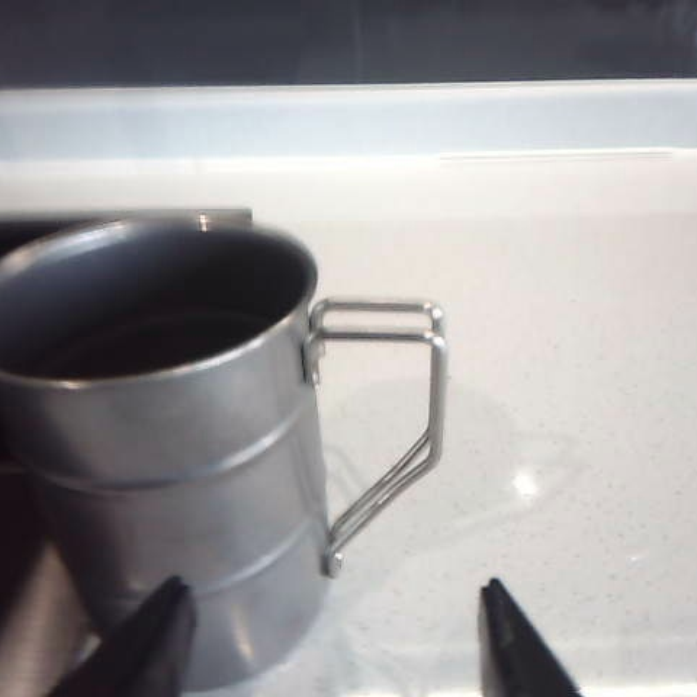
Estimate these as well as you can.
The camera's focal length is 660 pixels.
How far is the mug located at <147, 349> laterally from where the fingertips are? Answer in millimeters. Left 67 millimeters
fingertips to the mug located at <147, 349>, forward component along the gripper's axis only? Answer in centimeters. 10.0 centimeters
